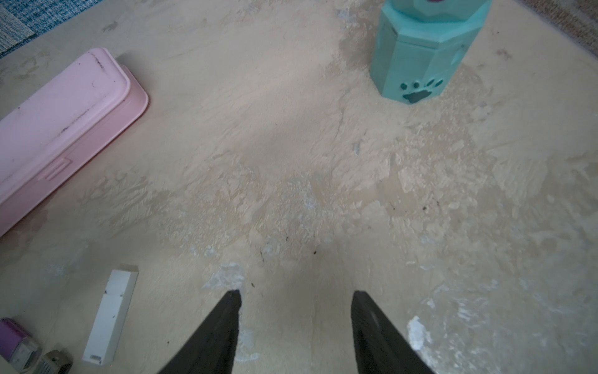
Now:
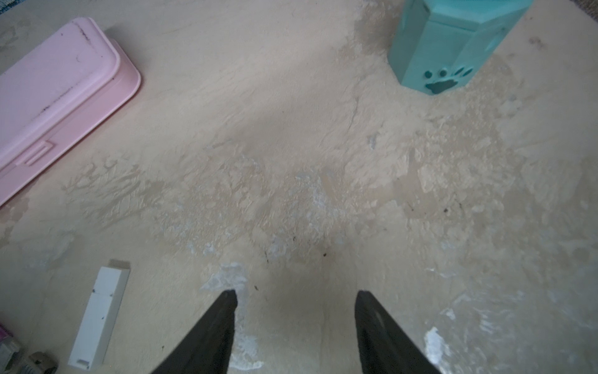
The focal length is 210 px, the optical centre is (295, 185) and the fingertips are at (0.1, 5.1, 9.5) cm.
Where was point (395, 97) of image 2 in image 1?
[377, 107]
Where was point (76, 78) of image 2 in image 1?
[92, 101]
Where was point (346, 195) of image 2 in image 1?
[334, 197]
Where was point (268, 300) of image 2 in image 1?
[263, 296]
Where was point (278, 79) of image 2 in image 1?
[272, 95]
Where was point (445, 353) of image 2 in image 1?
[427, 340]
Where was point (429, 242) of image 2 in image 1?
[410, 238]
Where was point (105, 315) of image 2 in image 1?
[116, 313]
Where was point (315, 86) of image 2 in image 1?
[305, 100]
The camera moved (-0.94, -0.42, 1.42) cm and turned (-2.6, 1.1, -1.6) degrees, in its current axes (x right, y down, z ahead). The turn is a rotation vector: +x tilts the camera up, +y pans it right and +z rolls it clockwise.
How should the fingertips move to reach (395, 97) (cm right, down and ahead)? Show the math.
Match in image 1: (377, 107)
Lens distortion: small
Without the rotation = (377, 107) rotated by (2.6, -1.1, 1.6) degrees = (376, 99)
Parallax in x = 376 − 395 = -19 px
Pixels from centre = 376 − 295 = 81 px
Depth = (focal length × move right − pixels from centre × move ahead) / parallax = (210 × (-0.94) − 81 × 1.42) / (-19) = (-197.4 − 115.02) / (-19) = -312.42 / (-19) = 16.4 cm
Right of the camera ≈ 7.8 cm
Down from the camera ≈ -6.4 cm
From the fingertips = (right, down, depth) − fingertips = (7.8, -6.4, 16.4) − (0.1, 5.1, 9.5) = (7.7, -11.5, 6.9) cm
If I closed now, would that point be between the fingertips? no
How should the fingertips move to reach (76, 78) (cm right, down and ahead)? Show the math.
Match in image 1: (92, 101)
Lens distortion: small
Without the rotation = (92, 101) rotated by (2.6, -1.1, 1.6) degrees = (82, 82)
Parallax in x = 82 − 76 = 6 px, too small to triangulate
Depth ≈ 17.3 cm
Right of the camera ≈ -18.1 cm
Down from the camera ≈ -8.2 cm
From the fingertips = (right, down, depth) − fingertips = (-18.1, -8.2, 17.3) − (0.1, 5.1, 9.5) = (-18.2, -13.3, 7.8) cm
If I closed now, would that point be between the fingertips? no
